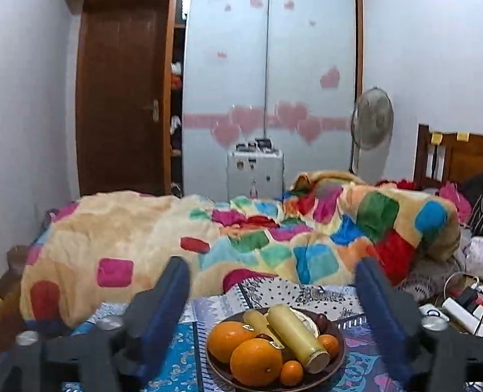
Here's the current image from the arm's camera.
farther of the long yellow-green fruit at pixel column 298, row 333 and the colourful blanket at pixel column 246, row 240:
the colourful blanket
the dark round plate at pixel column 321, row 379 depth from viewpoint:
31.8 cm
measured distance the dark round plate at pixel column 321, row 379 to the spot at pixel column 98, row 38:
301.4 cm
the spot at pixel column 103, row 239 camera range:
77.6 cm
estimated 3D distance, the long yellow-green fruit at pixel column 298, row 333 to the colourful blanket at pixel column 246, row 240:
55.7 cm
